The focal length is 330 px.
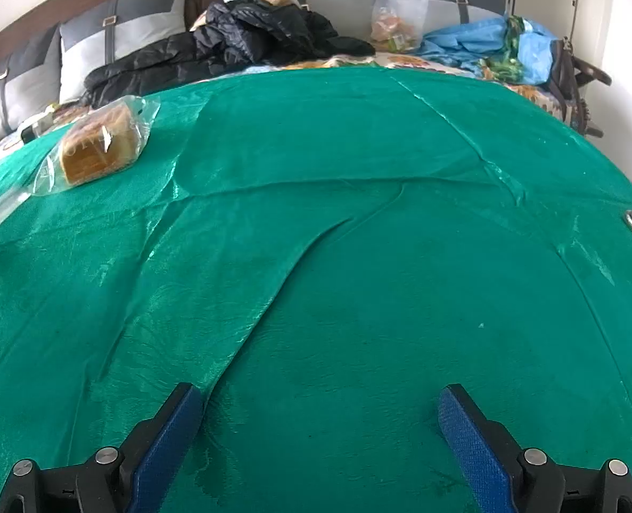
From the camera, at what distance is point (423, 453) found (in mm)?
95

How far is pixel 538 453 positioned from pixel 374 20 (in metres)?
1.276

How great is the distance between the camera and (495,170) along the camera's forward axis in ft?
0.739

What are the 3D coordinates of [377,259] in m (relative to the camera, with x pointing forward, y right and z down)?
(0.160, 0.030, 0.001)

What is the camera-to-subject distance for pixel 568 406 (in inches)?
3.92

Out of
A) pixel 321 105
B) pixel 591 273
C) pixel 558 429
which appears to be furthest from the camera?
pixel 321 105

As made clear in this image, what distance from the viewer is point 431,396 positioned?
11.0 cm

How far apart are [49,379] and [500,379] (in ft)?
0.686

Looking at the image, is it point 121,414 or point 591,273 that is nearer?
point 121,414

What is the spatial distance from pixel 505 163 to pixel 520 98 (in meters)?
0.302

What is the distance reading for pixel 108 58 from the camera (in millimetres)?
857

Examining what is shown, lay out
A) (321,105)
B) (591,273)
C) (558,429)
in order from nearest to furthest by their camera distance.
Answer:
(558,429) → (591,273) → (321,105)

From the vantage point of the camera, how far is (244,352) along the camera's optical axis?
12.6 centimetres

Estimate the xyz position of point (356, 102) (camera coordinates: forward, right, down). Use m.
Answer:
(0.324, 0.043, -0.166)

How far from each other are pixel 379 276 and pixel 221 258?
8.0 centimetres

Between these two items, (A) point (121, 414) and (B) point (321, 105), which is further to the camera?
(B) point (321, 105)

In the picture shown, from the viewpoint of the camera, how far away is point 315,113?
0.993 ft

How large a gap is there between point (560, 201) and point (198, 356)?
0.264 metres

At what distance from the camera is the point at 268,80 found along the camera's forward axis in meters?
0.410

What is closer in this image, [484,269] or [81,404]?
[81,404]

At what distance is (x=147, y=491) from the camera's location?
5.7 centimetres

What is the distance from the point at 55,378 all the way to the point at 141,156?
0.712 feet

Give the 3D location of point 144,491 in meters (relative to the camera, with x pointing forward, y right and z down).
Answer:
(0.056, -0.042, 0.055)
